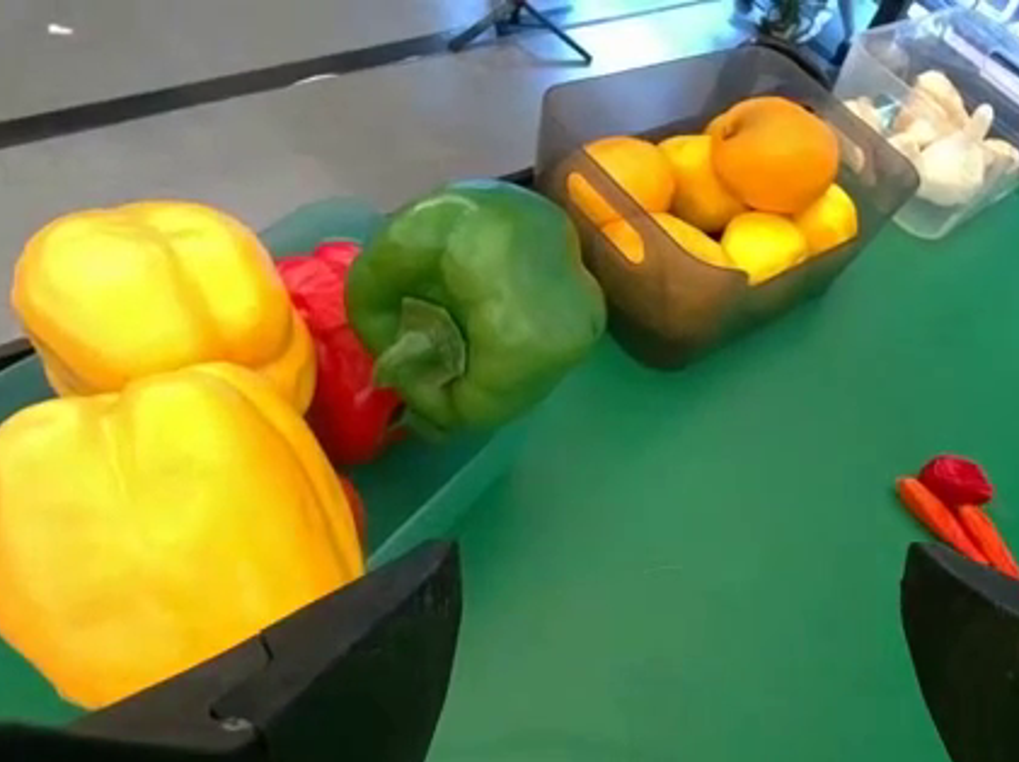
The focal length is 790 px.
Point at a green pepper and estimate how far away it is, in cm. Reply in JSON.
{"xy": [473, 298], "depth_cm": 22.9}
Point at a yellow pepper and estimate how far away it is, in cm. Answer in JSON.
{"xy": [160, 518], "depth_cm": 16.2}
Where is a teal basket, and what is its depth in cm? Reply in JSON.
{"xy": [403, 492], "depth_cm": 32.3}
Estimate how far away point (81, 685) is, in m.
0.166
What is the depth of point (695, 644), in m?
0.327
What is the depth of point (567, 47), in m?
2.073
